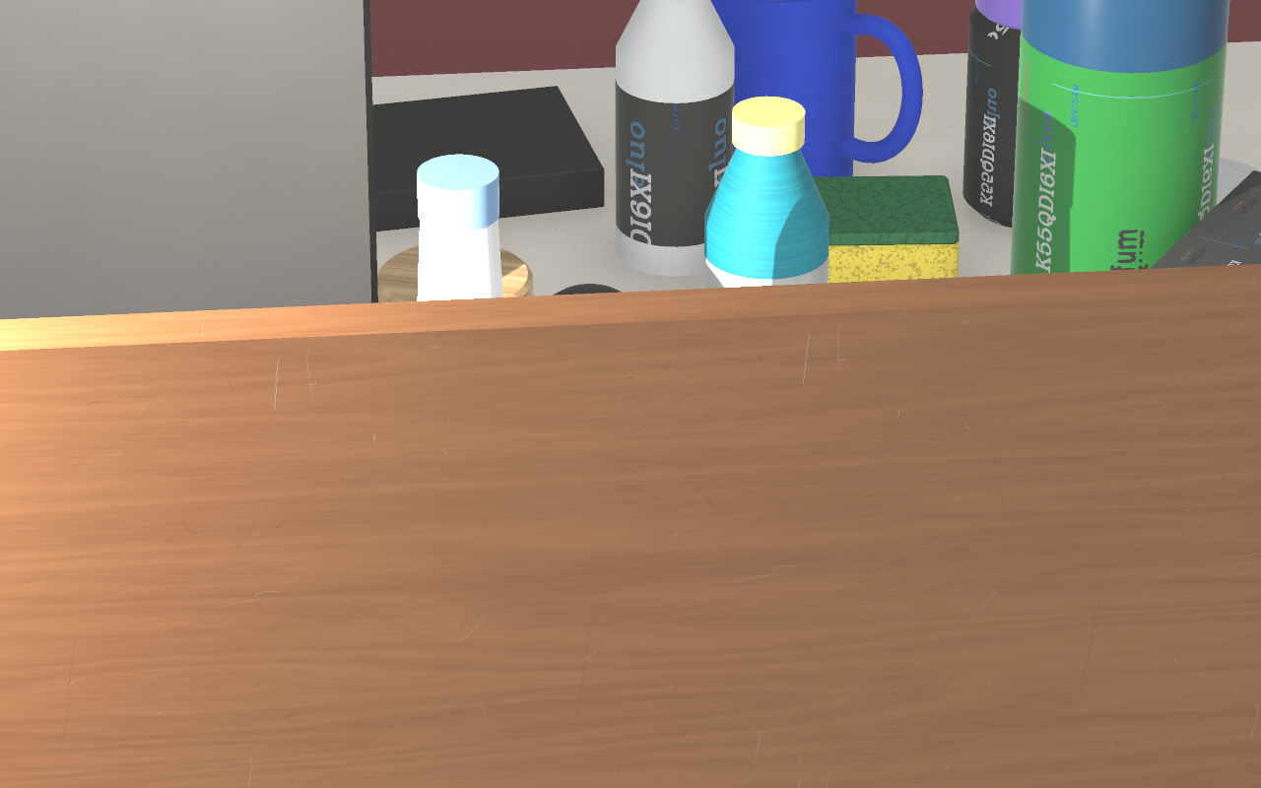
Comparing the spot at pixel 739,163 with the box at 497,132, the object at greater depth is the box at 497,132.
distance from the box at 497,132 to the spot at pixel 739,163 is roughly 0.32 m
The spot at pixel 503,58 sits 4.09 m from the camera.
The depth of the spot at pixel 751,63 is 2.19 m.
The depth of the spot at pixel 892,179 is 2.17 m.
